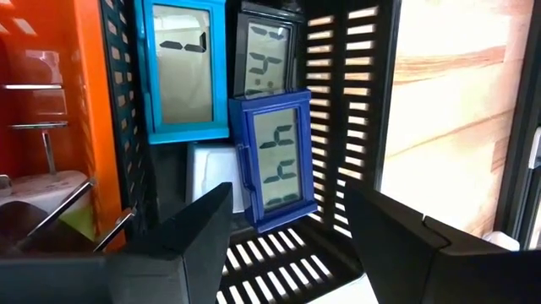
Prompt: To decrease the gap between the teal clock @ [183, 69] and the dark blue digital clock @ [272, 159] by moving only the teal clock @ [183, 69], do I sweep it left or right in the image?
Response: Right

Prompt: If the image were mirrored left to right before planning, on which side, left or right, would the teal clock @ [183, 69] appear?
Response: Right

